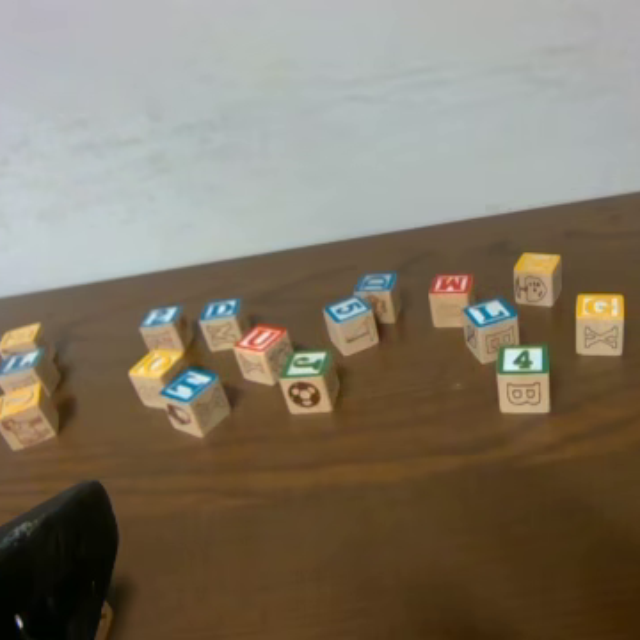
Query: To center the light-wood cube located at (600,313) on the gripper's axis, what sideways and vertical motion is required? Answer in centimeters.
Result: 13.2 centimeters right, 8.2 centimeters down
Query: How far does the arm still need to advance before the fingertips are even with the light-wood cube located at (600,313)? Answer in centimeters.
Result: 27.1 centimeters
